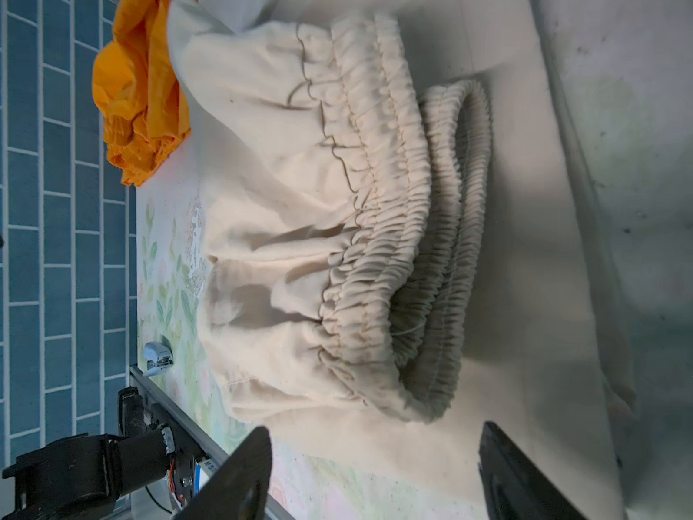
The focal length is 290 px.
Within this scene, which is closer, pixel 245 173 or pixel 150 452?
pixel 245 173

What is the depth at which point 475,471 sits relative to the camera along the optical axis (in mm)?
130

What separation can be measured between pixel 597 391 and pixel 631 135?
8.6cm

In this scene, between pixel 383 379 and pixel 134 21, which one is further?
pixel 134 21

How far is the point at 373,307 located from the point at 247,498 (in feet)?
0.199

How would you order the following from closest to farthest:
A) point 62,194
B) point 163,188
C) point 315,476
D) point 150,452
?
point 315,476 → point 150,452 → point 163,188 → point 62,194

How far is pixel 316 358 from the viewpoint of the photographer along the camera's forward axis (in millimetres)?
118

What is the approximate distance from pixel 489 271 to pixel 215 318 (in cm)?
16.4

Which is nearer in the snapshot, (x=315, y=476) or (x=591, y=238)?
(x=591, y=238)

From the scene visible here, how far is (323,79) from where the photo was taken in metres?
0.133

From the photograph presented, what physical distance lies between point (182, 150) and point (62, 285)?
0.396m

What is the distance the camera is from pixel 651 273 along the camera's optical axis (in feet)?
0.299

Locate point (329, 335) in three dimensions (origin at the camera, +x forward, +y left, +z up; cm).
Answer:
(11.6, 0.6, -2.8)

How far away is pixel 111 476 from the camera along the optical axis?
0.370 m

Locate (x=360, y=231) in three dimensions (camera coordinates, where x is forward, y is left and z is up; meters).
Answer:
(0.137, -0.007, 0.012)

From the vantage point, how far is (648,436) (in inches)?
3.56

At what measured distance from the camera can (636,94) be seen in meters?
0.095

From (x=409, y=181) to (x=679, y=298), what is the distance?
0.096 metres

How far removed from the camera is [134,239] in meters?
0.681

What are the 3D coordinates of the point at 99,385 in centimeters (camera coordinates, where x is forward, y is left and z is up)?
(63.7, 50.2, -24.0)

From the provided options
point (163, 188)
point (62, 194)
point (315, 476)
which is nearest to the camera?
point (315, 476)

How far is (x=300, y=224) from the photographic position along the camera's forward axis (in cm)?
16.9

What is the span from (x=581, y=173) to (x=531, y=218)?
0.074ft
